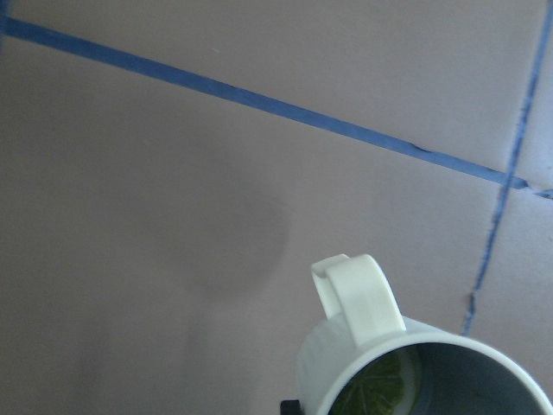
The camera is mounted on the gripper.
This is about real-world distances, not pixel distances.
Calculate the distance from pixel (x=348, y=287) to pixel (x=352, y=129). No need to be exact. Roughly 17 centimetres.
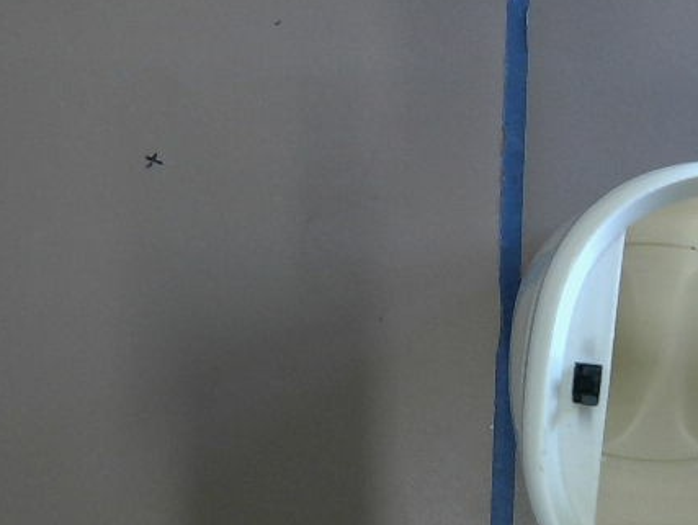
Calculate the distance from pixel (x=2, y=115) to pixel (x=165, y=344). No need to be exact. Roughly 13 centimetres.
